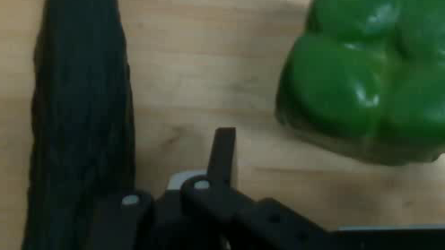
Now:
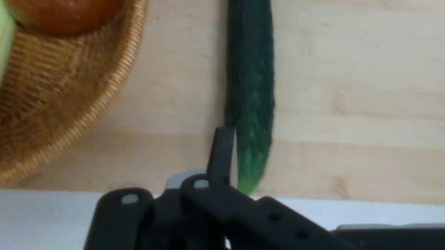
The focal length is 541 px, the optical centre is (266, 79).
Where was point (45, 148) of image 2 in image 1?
out of view
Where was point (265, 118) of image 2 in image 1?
out of view
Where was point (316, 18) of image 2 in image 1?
out of view
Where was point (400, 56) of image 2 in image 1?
out of view
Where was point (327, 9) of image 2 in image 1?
out of view
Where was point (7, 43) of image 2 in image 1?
out of view
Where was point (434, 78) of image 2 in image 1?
out of view
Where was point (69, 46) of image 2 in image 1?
out of view
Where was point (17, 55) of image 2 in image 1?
out of view
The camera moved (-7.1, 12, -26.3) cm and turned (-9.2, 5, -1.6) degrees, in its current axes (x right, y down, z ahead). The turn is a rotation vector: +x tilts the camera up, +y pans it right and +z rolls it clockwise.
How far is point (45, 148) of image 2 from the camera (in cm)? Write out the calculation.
Same point in image 1: out of view, so can't triangulate
Depth ≈ 34.9 cm
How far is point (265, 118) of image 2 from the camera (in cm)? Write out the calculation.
Same point in image 1: out of view, so can't triangulate
Depth ≈ 41.1 cm
